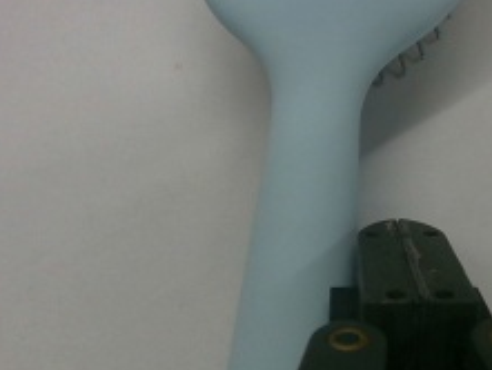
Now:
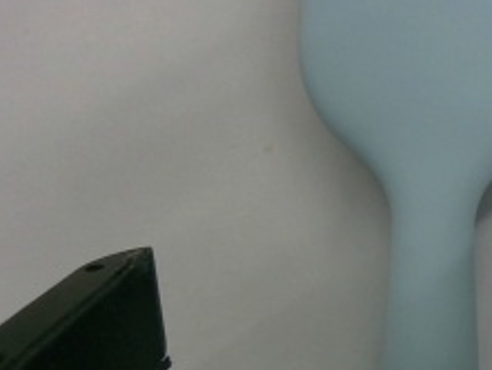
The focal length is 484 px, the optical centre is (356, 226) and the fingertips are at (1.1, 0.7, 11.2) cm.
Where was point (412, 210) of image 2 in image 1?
[294, 96]
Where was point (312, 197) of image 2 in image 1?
[218, 114]
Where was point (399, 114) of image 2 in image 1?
out of view
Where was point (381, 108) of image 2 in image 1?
out of view
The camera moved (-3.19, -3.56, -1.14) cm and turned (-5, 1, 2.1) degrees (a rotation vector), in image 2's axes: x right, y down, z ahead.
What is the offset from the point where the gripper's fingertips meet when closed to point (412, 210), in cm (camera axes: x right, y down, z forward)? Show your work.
Match in image 1: (294, 96)
Lens distortion: small
Corrected for the turn = (294, 96) rotated by (5, -1, -2.1) degrees = (278, 52)
Parallax in y = 52 - 210 = -158 px
Pixels from centre = 52 - 226 = -174 px
Depth = (focal length * move down - pixels from centre * move ahead) / parallax = (484 * (-3.56) - (-174) * (-1.14)) / (-158) = (-1723.04 - 198.36) / (-158) = -1921.4 / (-158) = 12.2 cm
Right of the camera = (x - centre x) * depth / focal length = (412 - 356) * 12.2 / 484 = 1.4 cm
Down from the camera = (y - centre y) * depth / focal length = (210 - 226) * 12.2 / 484 = -0.4 cm
From the fingertips = (right, down, depth) - fingertips = (1.4, -0.4, 12.2) - (1.1, 0.7, 11.2) = (0.3, -1.1, 1.0) cm
Between the fingers? maybe
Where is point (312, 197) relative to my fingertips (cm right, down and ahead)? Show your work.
Match in image 1: (218, 114)
Lens distortion: small
Corrected for the turn = (218, 114) rotated by (5, -1, -2.1) degrees = (200, 73)
Parallax in y = 73 - 197 = -124 px
Pixels from centre = 73 - 226 = -153 px
Depth = (focal length * move down - pixels from centre * move ahead) / parallax = (484 * (-3.56) - (-153) * (-1.14)) / (-124) = (-1723.04 - 174.42) / (-124) = -1897.46 / (-124) = 15.3 cm
Right of the camera = (x - centre x) * depth / focal length = (312 - 356) * 15.3 / 484 = -1.4 cm
Down from the camera = (y - centre y) * depth / focal length = (197 - 226) * 15.3 / 484 = -0.9 cm
From the fingertips = (right, down, depth) - fingertips = (-1.4, -0.9, 15.3) - (1.1, 0.7, 11.2) = (-2.5, -1.6, 4.1) cm
Between the fingers? no
